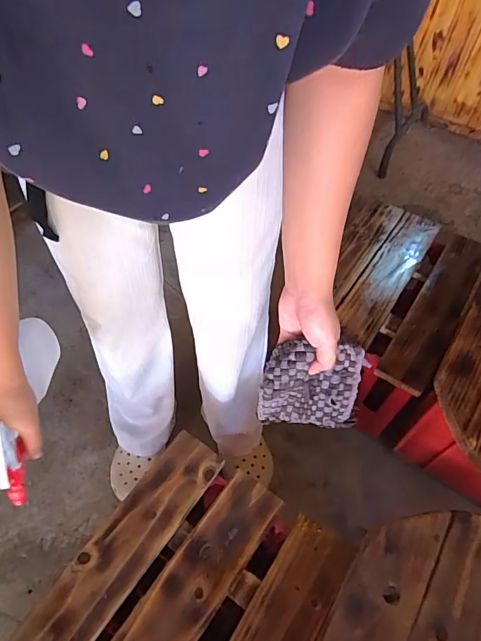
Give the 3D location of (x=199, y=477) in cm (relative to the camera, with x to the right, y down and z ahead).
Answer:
(-6.1, 23.6, 61.7)

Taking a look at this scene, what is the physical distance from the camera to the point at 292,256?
46.5 cm

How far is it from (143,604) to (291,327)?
40.6 centimetres

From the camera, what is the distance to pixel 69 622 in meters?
0.502

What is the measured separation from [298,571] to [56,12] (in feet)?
2.029

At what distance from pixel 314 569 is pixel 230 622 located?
0.579ft

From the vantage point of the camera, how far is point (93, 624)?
1.666 ft

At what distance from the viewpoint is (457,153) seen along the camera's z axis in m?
1.534

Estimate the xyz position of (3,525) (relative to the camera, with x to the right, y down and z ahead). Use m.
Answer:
(-0.480, 0.414, 0.802)

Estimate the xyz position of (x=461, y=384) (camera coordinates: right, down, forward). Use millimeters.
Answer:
(324, 96, 644)

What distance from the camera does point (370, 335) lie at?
0.788m

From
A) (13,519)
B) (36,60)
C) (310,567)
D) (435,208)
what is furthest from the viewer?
(435,208)

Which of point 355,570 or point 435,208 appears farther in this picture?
point 435,208

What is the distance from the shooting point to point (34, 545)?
0.789 metres

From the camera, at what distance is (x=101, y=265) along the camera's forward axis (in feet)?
1.798

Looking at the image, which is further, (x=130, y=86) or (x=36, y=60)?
(x=130, y=86)

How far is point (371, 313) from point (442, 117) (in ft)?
3.675

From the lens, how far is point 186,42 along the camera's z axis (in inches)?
8.76

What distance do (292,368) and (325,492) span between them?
51.3 centimetres

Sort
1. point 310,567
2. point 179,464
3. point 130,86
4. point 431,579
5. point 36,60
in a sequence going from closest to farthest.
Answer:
point 36,60
point 130,86
point 431,579
point 310,567
point 179,464

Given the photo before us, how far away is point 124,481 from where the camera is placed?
2.727 feet

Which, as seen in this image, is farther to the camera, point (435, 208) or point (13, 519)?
point (435, 208)
